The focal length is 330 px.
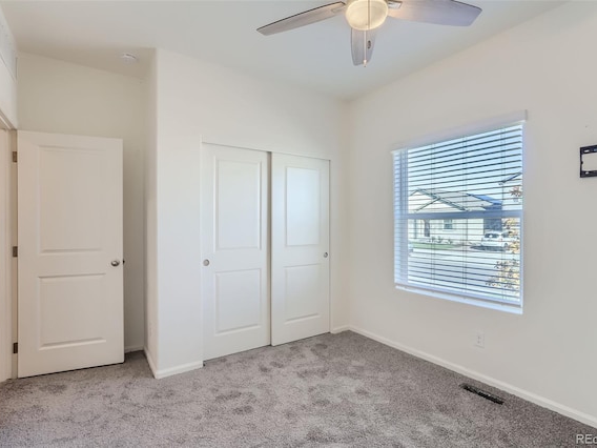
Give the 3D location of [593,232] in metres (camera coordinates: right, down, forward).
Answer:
(1.81, 0.05, 1.97)

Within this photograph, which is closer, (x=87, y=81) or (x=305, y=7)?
(x=305, y=7)

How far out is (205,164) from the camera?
2985 millimetres

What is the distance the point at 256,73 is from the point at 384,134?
1390 millimetres

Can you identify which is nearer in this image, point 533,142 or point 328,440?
point 328,440

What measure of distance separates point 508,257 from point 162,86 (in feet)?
9.87

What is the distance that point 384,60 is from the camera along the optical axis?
111 inches

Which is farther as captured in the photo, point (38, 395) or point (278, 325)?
point (278, 325)

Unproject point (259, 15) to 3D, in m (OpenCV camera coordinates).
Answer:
(-0.26, -1.41, 2.23)

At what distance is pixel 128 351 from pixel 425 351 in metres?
2.80

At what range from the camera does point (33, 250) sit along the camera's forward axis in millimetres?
2759

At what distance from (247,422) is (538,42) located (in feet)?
10.4

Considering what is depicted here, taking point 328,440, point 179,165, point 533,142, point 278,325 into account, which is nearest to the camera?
point 328,440

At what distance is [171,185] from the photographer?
109 inches

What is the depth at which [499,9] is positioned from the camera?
6.98 ft

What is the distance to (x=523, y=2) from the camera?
206 cm

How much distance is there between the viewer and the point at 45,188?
2796 mm

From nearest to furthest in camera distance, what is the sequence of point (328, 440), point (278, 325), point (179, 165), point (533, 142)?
point (328, 440)
point (533, 142)
point (179, 165)
point (278, 325)

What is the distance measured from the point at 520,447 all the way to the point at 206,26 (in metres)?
3.30

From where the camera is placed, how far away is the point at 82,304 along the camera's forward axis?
114 inches

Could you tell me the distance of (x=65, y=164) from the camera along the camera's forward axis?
284 centimetres

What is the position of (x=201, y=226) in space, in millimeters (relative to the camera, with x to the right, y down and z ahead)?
(-860, 23, 2956)

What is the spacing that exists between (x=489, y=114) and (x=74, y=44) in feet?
10.8
